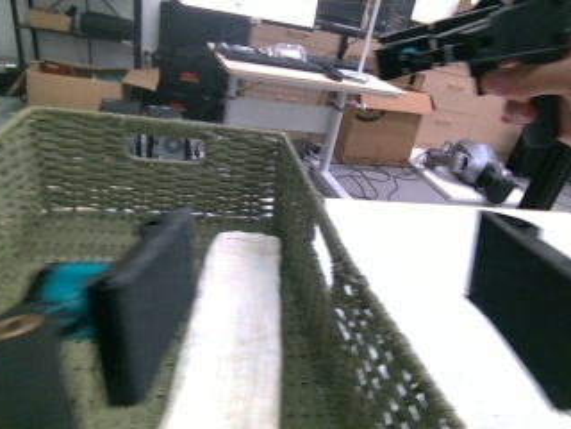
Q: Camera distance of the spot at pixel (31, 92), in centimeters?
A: 225 centimeters
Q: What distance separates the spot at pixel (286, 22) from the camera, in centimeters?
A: 173 centimeters
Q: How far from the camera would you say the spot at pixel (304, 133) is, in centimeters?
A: 245 centimeters
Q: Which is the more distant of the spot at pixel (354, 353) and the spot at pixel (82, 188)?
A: the spot at pixel (82, 188)
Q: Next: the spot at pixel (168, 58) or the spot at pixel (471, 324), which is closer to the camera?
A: the spot at pixel (471, 324)
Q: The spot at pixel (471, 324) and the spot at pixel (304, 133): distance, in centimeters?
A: 215 centimeters
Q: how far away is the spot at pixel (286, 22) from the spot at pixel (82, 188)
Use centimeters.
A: 157 centimeters
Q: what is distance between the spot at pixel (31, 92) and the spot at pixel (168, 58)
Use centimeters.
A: 84 centimeters
